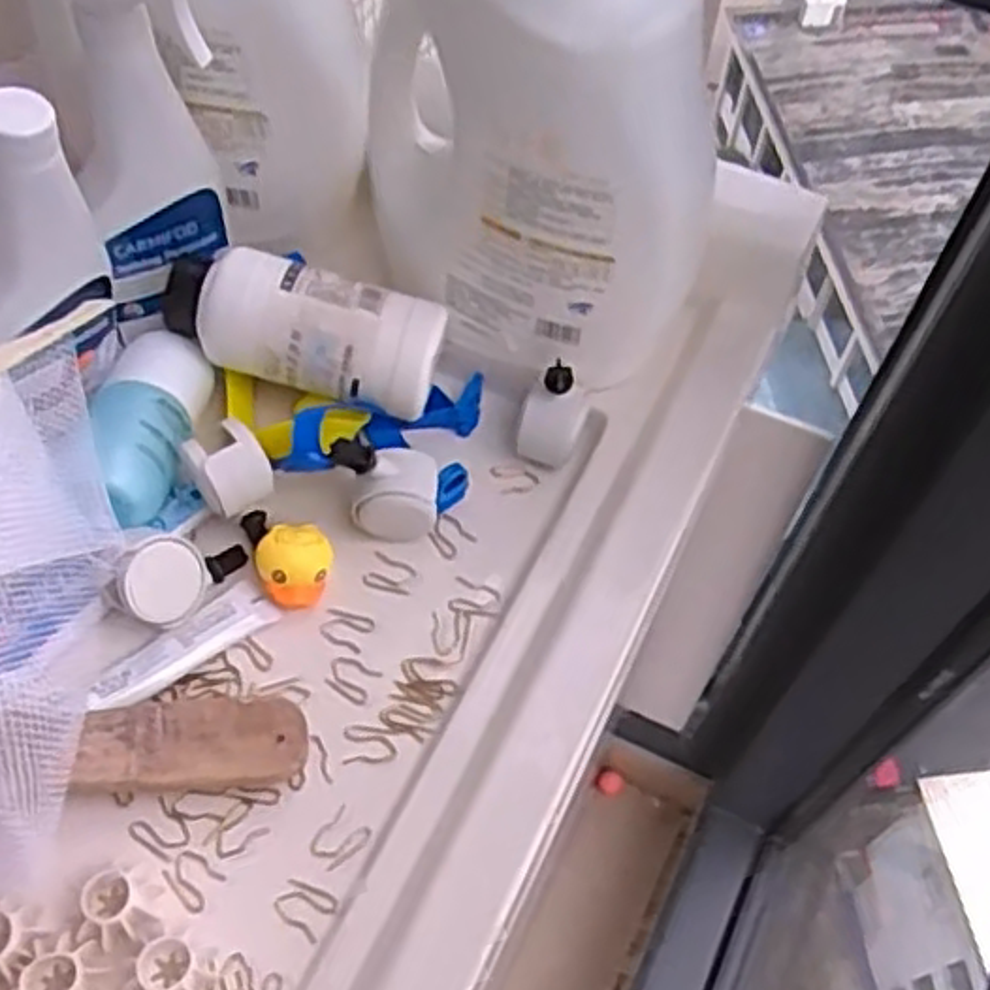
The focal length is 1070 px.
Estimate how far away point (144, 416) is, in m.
0.490
